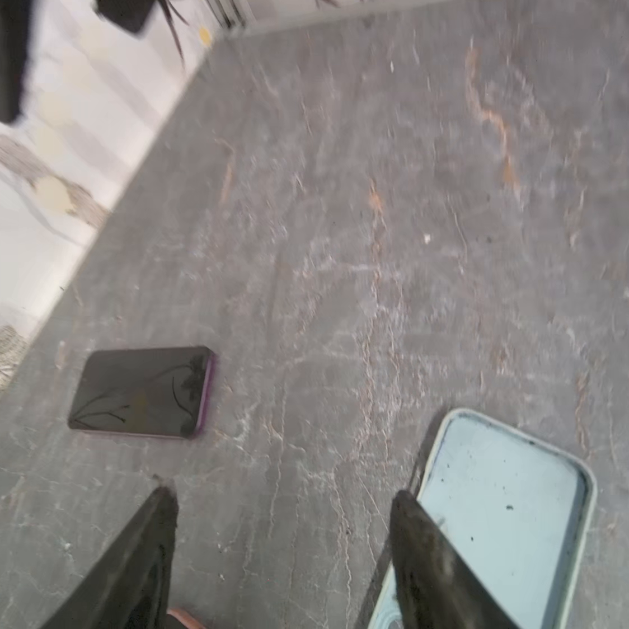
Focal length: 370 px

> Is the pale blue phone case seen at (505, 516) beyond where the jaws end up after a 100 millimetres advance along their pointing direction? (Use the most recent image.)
Nope.
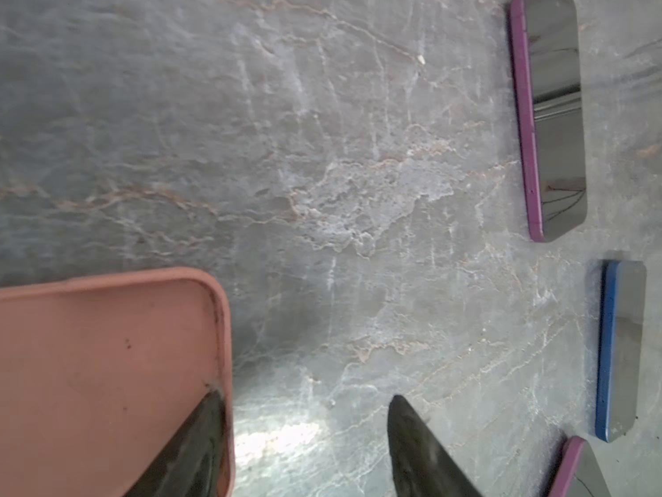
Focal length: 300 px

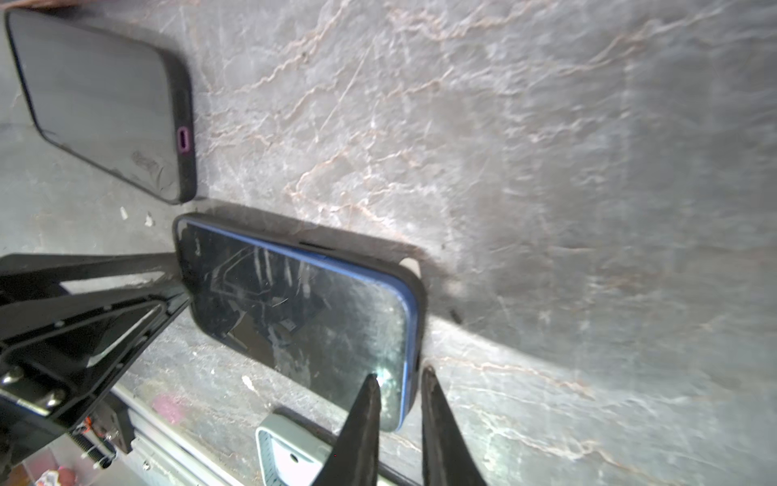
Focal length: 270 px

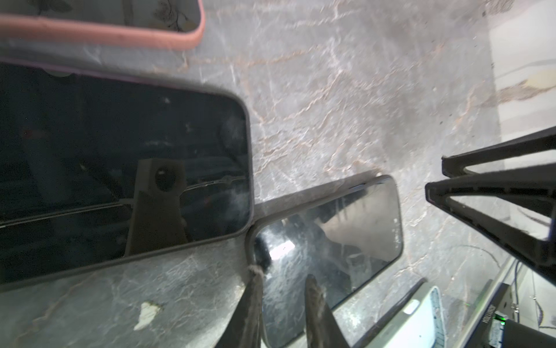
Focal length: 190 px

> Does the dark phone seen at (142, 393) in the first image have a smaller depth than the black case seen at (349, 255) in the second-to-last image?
Nope.
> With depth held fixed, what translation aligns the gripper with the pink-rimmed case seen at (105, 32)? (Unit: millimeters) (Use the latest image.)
Left: 73 millimetres and up: 100 millimetres.
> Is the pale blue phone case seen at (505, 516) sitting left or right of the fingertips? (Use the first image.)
Right.
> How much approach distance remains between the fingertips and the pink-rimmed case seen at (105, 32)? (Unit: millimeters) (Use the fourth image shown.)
Approximately 36 millimetres.
